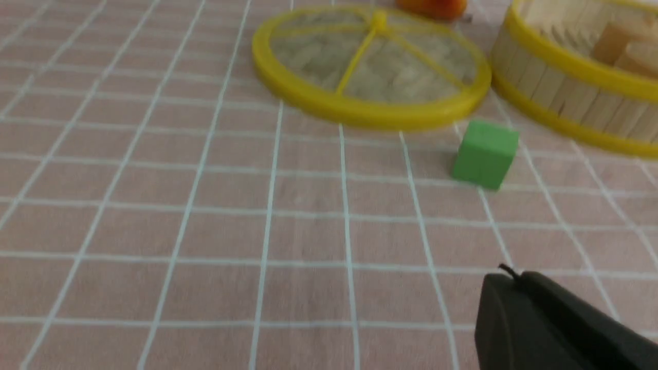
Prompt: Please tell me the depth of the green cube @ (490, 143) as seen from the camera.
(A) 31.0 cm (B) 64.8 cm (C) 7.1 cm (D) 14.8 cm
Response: A

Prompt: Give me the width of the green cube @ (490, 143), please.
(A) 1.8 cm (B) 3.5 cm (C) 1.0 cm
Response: B

